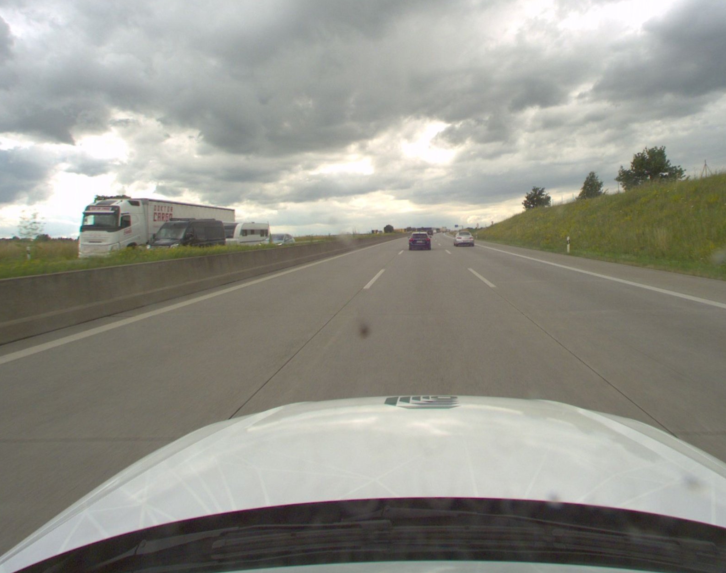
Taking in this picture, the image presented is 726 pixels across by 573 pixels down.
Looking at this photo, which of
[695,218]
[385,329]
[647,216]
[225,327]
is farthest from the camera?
[647,216]

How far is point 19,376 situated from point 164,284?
5812 millimetres

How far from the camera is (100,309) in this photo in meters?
9.05

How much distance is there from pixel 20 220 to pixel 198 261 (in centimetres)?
437

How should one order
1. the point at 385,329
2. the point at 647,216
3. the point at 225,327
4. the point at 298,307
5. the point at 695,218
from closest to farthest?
the point at 385,329
the point at 225,327
the point at 298,307
the point at 695,218
the point at 647,216

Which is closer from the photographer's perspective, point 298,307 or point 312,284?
point 298,307

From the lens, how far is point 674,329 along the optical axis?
631 centimetres

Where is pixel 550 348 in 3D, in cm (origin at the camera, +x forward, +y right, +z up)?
(555, 239, -78)

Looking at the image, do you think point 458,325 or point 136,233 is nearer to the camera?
point 458,325

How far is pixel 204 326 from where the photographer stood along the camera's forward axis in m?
7.82

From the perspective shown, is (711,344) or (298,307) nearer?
(711,344)

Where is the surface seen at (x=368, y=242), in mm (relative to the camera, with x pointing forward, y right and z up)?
(49809, 889, 4958)

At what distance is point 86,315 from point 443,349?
6.57 meters

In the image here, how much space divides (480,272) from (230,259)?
849 centimetres

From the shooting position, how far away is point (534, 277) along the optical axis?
1363cm

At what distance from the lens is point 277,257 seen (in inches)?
762

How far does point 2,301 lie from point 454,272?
12.3 meters

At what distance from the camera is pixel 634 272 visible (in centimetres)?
1426

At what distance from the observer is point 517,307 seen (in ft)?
28.0

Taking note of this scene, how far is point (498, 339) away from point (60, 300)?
726cm

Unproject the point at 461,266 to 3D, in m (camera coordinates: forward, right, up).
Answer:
(18.61, 4.27, 0.83)

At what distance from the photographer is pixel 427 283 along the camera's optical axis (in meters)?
13.0

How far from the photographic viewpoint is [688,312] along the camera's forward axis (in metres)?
7.45
